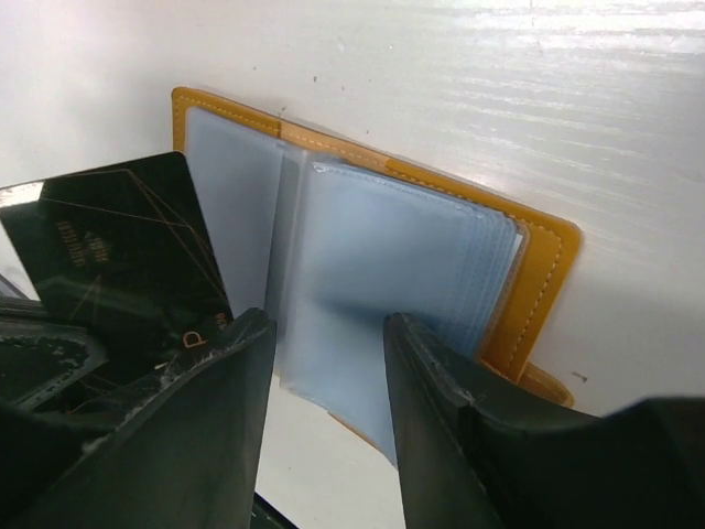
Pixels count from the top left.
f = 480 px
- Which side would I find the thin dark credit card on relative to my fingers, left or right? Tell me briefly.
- Left.
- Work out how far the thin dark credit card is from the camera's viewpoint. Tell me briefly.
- Depth: 14.1 centimetres.
